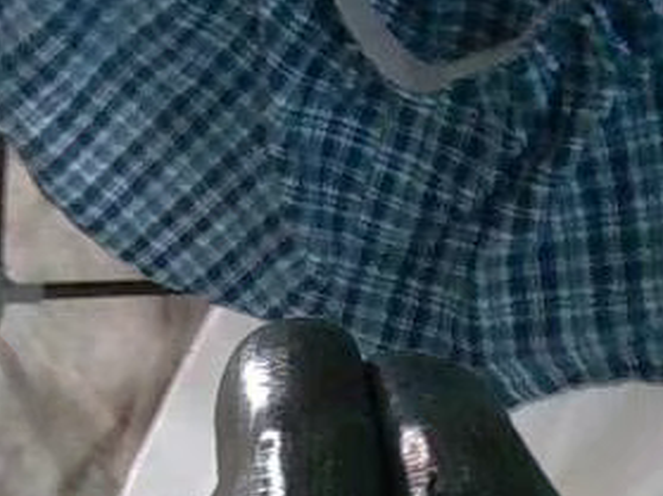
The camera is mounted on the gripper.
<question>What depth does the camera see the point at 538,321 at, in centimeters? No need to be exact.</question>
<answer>45 centimeters</answer>
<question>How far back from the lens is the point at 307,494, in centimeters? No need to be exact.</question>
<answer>7 centimeters</answer>
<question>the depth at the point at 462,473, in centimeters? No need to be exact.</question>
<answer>7 centimeters</answer>
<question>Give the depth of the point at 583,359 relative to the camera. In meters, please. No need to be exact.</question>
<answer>0.46 meters</answer>
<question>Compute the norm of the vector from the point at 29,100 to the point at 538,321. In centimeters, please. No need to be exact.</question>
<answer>27 centimeters</answer>
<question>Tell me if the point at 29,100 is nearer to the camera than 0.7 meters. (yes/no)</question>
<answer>yes</answer>
